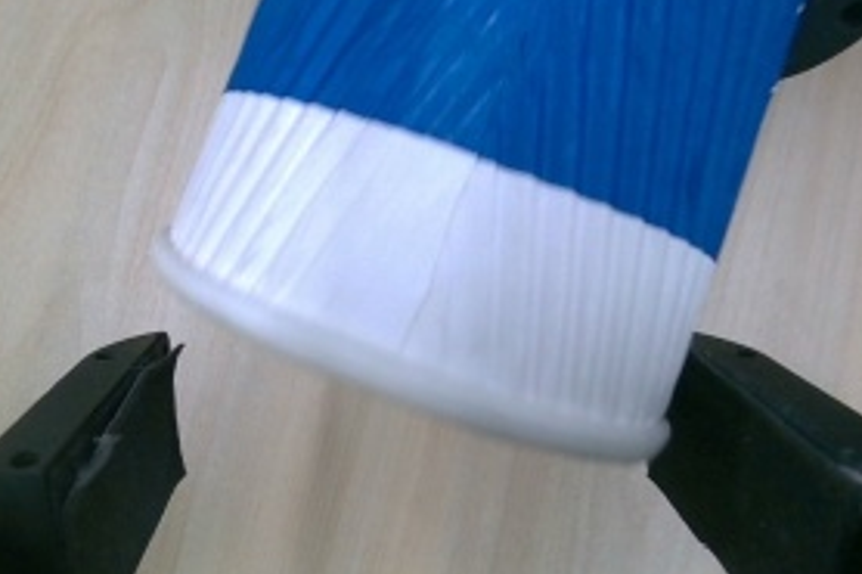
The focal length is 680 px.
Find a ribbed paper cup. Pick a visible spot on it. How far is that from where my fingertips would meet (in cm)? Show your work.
Where the fingertips would meet: pixel (408, 374), depth ≈ 11.4 cm
Ribbed paper cup: pixel (454, 218), depth ≈ 6.3 cm
Forward = object depth − fingertip depth = 6.3 − 11.4 = -5.1 cm
Right of the fingertips ≈ 0.0 cm
Down from the fingertips ≈ -1.8 cm
Straight-line distance = √(forward² + right² + down²) = √((-5.1)² + 0.0² + (-1.8)²) = 5.4 cm
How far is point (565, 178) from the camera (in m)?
0.063
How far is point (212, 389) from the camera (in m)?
0.185
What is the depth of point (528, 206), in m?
0.063
